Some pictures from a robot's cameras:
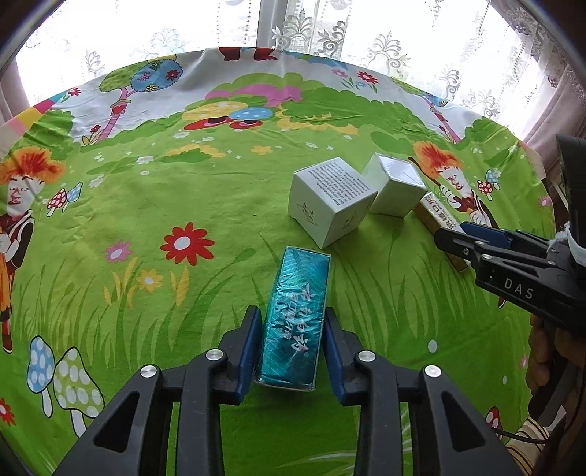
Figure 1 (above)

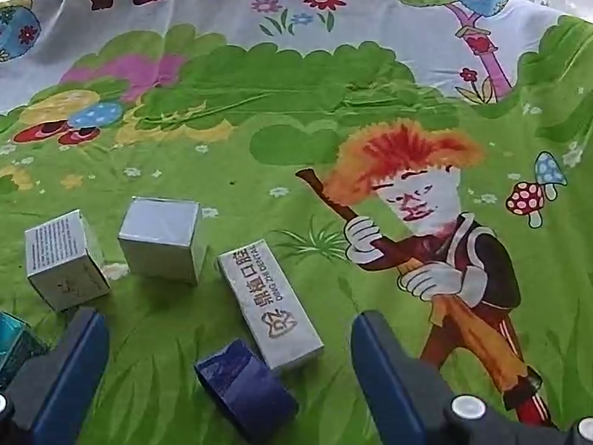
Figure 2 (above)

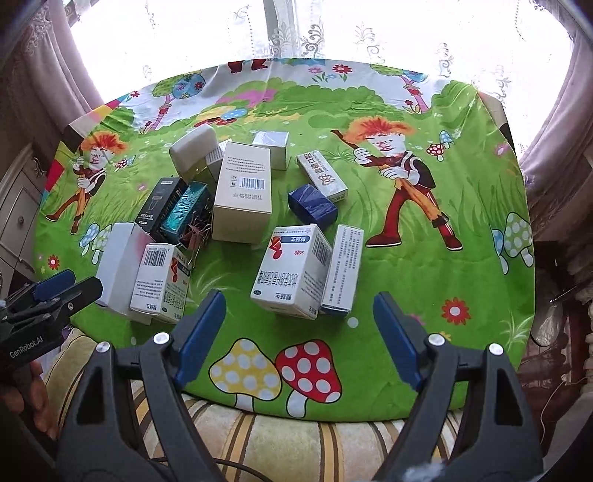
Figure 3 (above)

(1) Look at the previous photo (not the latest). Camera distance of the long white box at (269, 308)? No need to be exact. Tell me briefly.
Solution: About 24 centimetres from the camera.
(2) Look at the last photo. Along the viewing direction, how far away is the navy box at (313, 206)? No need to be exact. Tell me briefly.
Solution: Maybe 22 centimetres.
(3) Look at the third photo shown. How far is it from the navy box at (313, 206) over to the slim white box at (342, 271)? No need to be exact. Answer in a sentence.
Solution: I get 8 centimetres.
